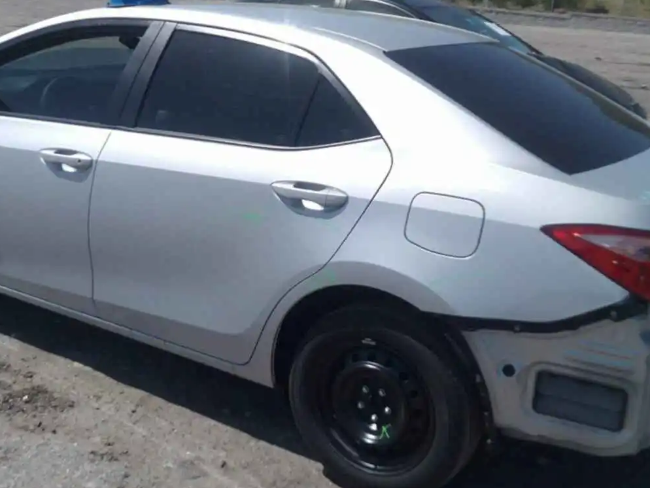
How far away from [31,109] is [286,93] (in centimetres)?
139

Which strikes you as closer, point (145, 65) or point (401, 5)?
point (145, 65)

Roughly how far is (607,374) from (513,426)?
372 millimetres

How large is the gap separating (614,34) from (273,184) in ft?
99.8

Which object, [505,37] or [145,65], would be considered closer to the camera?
[145,65]

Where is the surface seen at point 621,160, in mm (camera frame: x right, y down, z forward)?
(1077, -304, 3831)

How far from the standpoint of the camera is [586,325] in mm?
3309

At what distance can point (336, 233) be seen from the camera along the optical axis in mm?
3687

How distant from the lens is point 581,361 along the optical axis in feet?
11.0

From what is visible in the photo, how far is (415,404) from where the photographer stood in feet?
12.0

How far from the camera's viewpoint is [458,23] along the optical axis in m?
10.4

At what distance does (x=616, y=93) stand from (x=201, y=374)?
19.3ft

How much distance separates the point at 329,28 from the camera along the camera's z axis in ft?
14.0

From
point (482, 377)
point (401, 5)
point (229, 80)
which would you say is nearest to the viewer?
point (482, 377)

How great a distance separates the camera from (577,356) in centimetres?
336

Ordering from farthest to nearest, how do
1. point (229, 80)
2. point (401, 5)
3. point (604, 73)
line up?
point (604, 73), point (401, 5), point (229, 80)

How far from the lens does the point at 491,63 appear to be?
433 centimetres

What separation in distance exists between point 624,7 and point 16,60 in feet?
108

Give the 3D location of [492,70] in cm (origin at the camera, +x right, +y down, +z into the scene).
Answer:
(68, -70, 424)

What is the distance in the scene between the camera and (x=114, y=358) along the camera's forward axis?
16.2 feet

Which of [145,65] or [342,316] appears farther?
[145,65]

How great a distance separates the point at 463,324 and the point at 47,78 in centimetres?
246

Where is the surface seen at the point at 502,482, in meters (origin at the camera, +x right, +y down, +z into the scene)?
(0.68, 0.91, 4.06)
